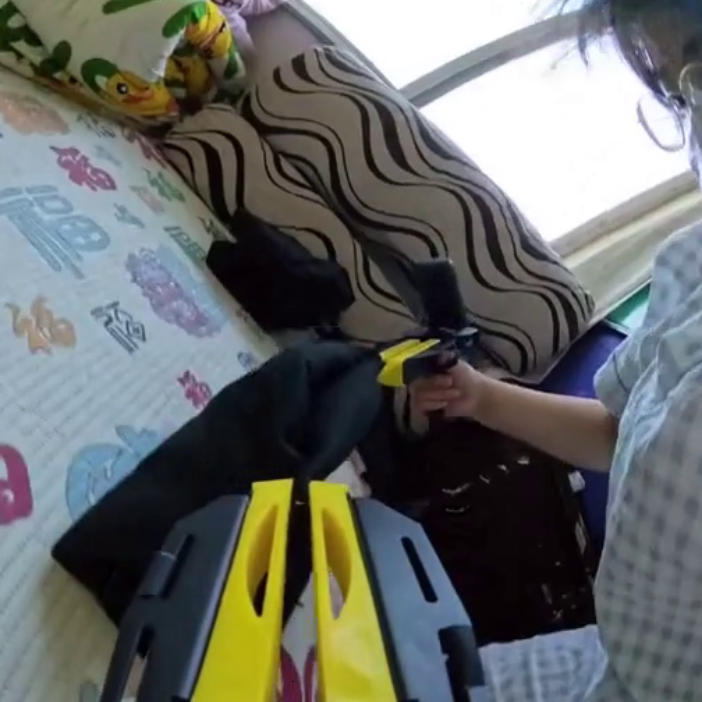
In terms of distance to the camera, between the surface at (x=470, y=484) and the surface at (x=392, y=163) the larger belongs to the surface at (x=392, y=163).
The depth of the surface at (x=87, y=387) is 30 centimeters.
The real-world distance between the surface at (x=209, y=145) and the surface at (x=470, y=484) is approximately 98 centimeters.
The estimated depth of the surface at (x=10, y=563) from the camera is 16 centimeters.
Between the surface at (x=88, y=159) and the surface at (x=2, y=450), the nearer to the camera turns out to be the surface at (x=2, y=450).
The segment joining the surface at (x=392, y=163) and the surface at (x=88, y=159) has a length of 66 centimeters.
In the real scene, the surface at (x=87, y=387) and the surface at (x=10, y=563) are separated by 17 centimeters, point to point.
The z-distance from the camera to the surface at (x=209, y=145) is 89 centimeters.
